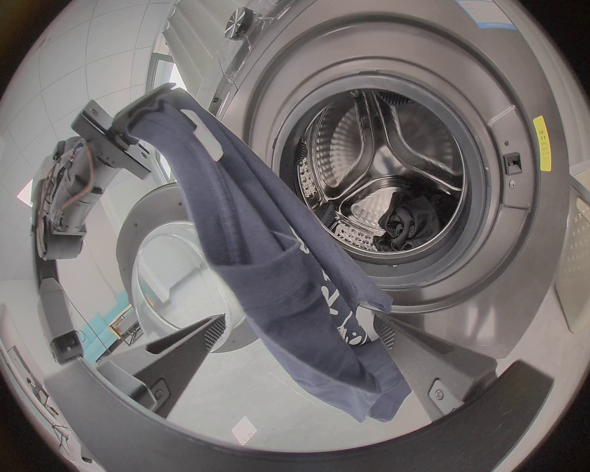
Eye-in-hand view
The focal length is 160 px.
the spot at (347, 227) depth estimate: 54.5 cm
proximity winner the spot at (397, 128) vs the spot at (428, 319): the spot at (428, 319)
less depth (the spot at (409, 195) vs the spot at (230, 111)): the spot at (230, 111)
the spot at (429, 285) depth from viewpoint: 19.6 cm
